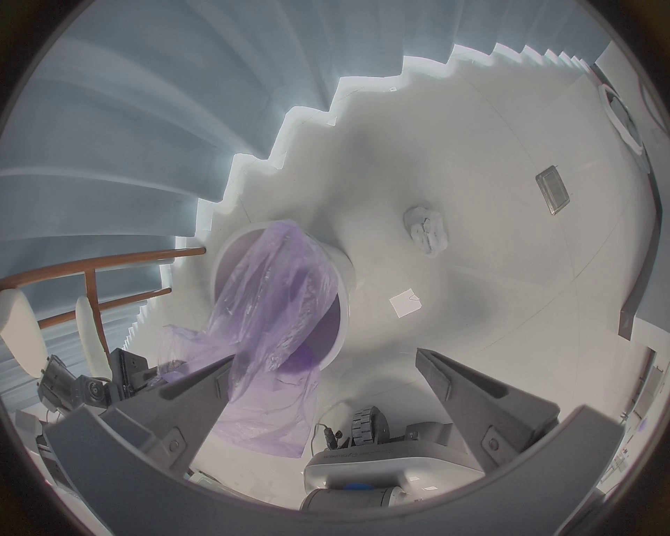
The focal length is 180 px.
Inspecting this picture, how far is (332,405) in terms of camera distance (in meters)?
0.454

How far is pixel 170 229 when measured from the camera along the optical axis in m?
0.440

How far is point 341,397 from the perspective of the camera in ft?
1.469

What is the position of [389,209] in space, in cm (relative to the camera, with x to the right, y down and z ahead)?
(12.9, -13.9, 40.3)

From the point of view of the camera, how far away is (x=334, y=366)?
0.451 meters

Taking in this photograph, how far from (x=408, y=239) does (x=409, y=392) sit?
1.331ft

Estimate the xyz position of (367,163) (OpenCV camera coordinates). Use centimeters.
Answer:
(8.1, -25.7, 40.1)

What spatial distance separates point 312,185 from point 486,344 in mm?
620

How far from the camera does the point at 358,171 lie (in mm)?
407

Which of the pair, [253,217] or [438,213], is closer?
[438,213]

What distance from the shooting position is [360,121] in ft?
1.279

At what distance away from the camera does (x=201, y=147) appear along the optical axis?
1.142ft

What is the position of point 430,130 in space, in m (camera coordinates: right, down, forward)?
(0.246, -0.353, 0.355)

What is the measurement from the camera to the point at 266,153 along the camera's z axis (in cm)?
44.2

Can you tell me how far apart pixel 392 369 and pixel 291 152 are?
0.637 m

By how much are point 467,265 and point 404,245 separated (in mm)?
162

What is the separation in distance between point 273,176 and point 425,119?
0.439m

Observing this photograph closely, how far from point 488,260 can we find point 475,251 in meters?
0.043

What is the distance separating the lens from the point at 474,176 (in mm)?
346

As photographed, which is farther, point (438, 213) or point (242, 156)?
point (242, 156)

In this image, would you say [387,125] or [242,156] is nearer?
[387,125]
